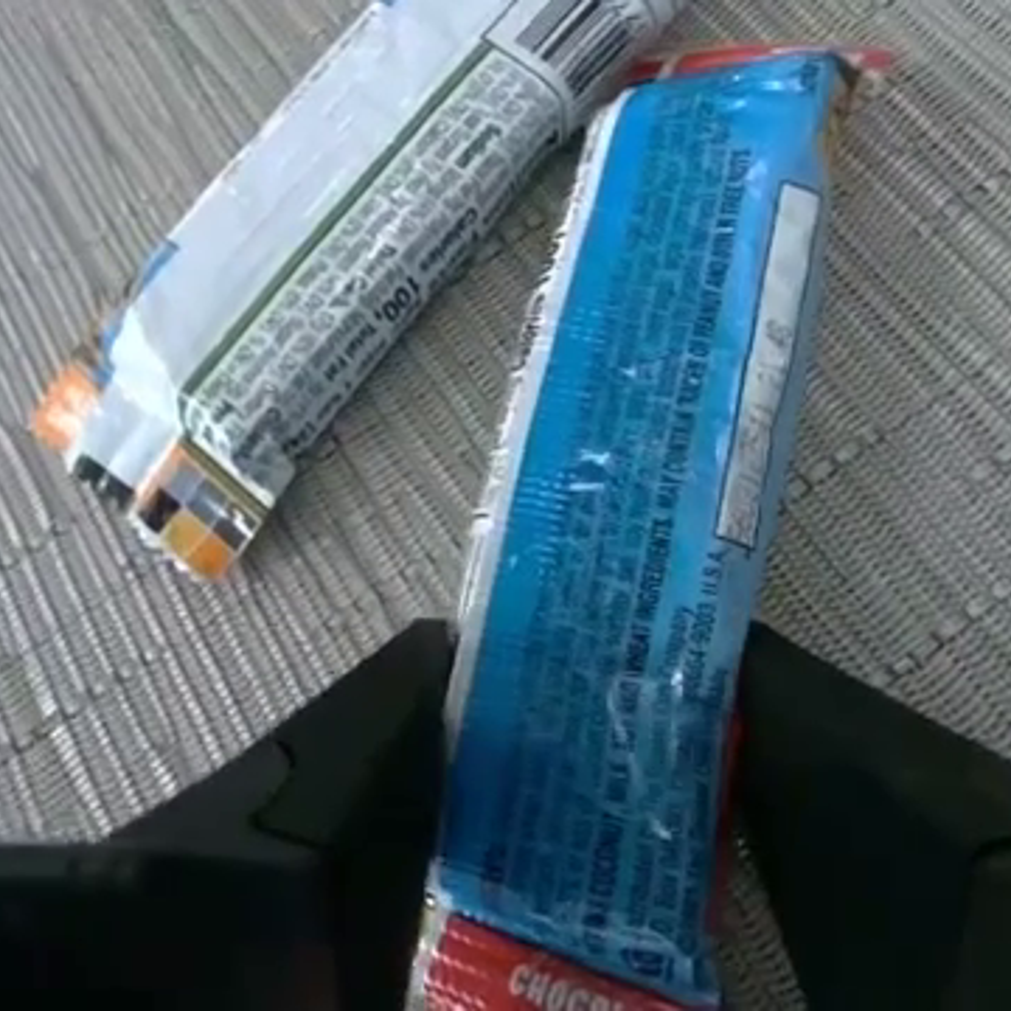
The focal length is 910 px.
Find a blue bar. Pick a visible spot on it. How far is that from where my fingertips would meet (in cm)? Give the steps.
Where the fingertips would meet: at (605, 673), depth ≈ 11.0 cm
Blue bar: at (641, 633), depth ≈ 8.8 cm
Ahead = object depth − fingertip depth = 8.8 − 11.0 = -2.2 cm
Right of the fingertips ≈ 0.2 cm
Down from the fingertips ≈ -0.7 cm
Distance = √(ahead² + right² + down²) = √((-2.2)² + 0.2² + (-0.7)²) = 2.3 cm
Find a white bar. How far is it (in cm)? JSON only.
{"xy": [360, 254], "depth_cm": 12.6}
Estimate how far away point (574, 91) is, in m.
0.130
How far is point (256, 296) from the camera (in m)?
0.124
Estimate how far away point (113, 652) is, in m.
0.112
